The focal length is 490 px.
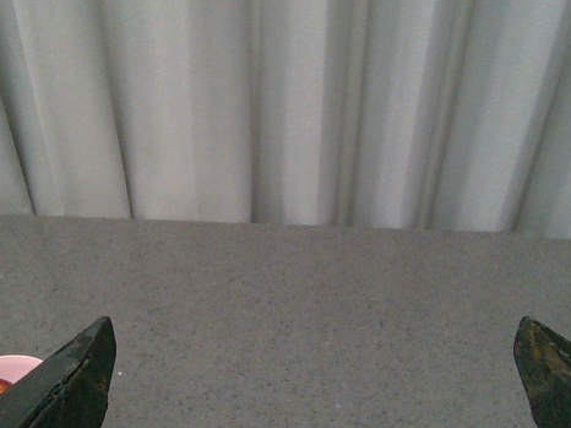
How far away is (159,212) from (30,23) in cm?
29.5

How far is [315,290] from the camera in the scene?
1.877 feet

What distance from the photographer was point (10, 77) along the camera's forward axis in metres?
0.605

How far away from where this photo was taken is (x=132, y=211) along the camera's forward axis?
2.374 feet

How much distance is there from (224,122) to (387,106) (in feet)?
0.697

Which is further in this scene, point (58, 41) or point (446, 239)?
point (446, 239)

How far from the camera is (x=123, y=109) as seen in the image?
63.8 centimetres

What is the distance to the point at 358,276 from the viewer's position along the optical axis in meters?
0.597

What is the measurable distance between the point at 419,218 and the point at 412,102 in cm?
19.5

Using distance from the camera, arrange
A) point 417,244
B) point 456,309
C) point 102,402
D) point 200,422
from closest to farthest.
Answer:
point 102,402 → point 200,422 → point 456,309 → point 417,244

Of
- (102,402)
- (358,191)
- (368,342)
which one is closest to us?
(102,402)

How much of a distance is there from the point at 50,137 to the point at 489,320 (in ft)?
1.892

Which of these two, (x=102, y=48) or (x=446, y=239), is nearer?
(x=102, y=48)

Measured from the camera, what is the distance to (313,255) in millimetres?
633

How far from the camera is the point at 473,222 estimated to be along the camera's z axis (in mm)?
722

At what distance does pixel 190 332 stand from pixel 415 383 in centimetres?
22.8

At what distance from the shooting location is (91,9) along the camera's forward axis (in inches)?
21.97

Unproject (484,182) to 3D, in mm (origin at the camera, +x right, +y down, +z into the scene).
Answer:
(275, -44, 685)

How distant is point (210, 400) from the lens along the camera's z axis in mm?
433

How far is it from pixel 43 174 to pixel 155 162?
161 millimetres

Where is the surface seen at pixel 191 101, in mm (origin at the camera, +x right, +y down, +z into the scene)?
(-118, -141, 608)

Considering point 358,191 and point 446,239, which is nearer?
point 446,239

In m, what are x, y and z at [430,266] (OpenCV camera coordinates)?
(0.182, 0.066, 0.620)
